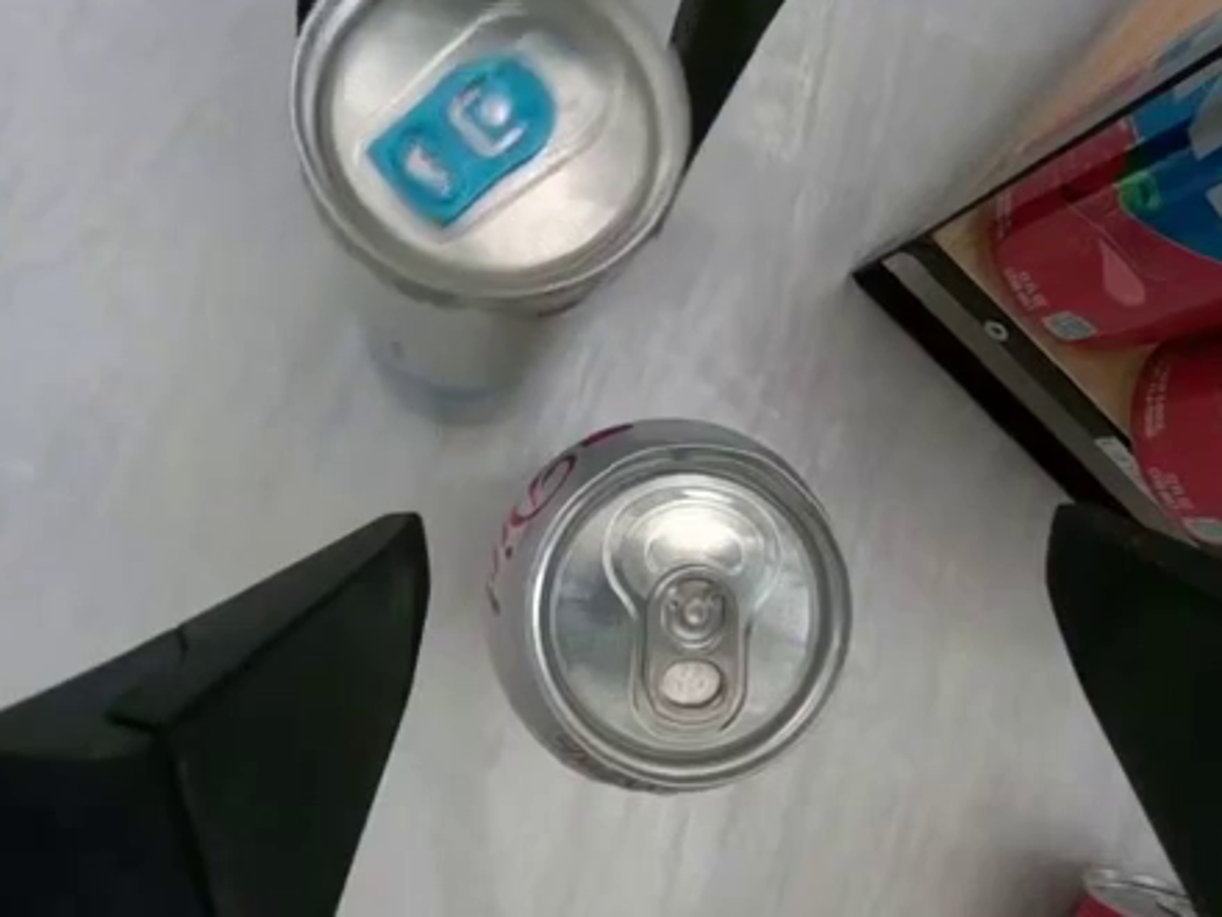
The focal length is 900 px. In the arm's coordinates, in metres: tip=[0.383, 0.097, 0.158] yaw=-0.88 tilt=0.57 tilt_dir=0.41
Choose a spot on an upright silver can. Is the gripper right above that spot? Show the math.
Upright silver can: at (670, 598)
Spot straight below the gripper: (676, 573)
Gap right in the picture ~ -0.001 m
Gap up in the picture ~ -0.004 m
Picture right, in the arm's axes = (cos(yaw), sin(yaw)) = (cos(-0.88), sin(-0.88)) = (0.637, -0.771)
Picture up, in the arm's axes = (-sin(yaw), cos(yaw)) = (0.771, 0.637)
Move = gap right * picture right + gap up * picture up = -0.001 * (0.637, -0.771) + (-0.004) * (0.771, 0.637) = (-0.004, -0.002) m
Goal = tip + move = (0.383, 0.097) + (-0.004, -0.002) = (0.379, 0.095) m
Length of the move = sqrt((-0.004)**2 + (-0.002)**2) = 0.004 m
Lined up (within 0.02 m)? 0.004 < 0.02, so yes
